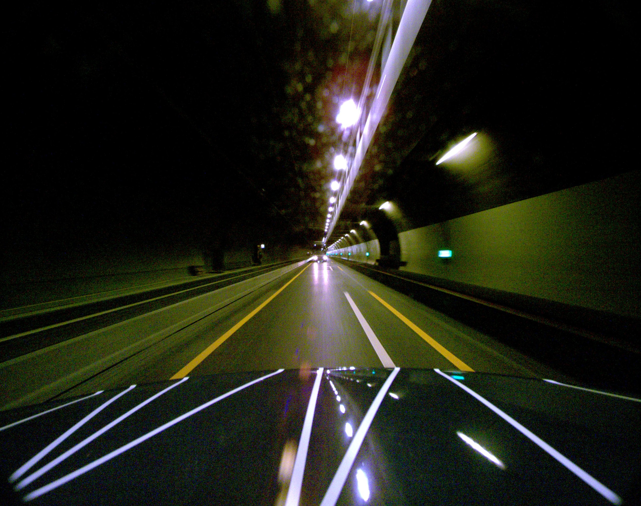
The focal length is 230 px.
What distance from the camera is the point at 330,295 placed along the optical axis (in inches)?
346

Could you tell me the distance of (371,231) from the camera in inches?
1025

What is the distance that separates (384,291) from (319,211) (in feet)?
85.6

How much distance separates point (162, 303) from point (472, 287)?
1232cm

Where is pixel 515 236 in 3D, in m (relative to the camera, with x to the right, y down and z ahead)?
(6.45, -0.63, 7.51)

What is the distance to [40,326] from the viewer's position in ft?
19.2

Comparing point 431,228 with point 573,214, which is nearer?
point 573,214

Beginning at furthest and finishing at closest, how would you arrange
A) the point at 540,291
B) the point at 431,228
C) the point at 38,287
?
the point at 431,228, the point at 38,287, the point at 540,291

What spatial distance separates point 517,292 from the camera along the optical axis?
287 inches

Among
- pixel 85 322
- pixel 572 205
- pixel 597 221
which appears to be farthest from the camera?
pixel 85 322

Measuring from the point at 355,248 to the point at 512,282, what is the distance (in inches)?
1369

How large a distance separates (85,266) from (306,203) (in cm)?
2189

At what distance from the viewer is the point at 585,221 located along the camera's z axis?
546cm

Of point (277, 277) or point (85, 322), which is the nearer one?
point (85, 322)

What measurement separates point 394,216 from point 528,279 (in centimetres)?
1073

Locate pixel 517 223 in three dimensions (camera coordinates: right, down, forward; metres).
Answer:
(6.35, -1.05, 7.31)

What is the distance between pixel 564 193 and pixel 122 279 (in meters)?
17.6

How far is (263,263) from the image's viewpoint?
125ft

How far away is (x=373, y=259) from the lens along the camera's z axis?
92.7ft

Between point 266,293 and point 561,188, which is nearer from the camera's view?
point 561,188

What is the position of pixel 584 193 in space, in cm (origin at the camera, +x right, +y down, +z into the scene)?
(619, -146, 530)

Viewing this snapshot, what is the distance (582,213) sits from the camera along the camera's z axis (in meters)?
5.48

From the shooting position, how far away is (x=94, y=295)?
9927 millimetres
